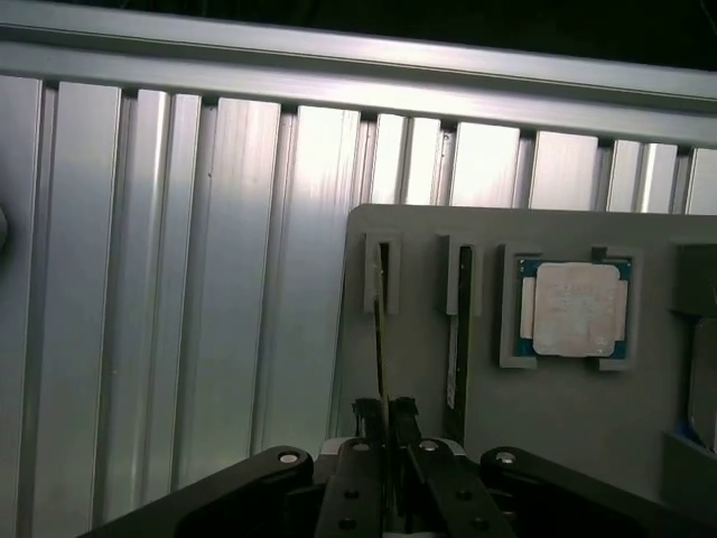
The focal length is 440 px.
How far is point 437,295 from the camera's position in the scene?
213 millimetres

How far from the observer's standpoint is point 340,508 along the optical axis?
80 mm

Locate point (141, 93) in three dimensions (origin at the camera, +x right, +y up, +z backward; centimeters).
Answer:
(-10.7, 9.0, -21.6)

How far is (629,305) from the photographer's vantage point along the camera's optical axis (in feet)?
0.67

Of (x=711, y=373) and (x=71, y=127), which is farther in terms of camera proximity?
(x=71, y=127)

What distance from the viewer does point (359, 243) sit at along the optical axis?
215 mm

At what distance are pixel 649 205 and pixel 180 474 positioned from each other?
275mm

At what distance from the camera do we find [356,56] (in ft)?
0.71

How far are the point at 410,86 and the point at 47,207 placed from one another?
0.631 feet

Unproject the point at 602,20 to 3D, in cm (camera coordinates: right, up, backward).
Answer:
(57.6, 59.7, -102.5)

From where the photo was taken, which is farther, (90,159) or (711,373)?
(90,159)

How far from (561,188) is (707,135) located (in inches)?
3.09

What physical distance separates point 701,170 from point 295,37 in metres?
0.21

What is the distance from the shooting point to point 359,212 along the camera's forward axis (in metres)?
0.21

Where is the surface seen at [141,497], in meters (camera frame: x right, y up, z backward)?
(-0.112, -0.116, -0.227)

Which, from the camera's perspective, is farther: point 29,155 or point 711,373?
point 29,155

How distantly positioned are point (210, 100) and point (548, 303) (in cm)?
19.1

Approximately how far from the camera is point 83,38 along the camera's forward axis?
21.5 cm

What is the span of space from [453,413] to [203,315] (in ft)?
0.43

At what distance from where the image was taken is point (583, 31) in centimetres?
102.1

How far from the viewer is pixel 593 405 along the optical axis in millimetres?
215
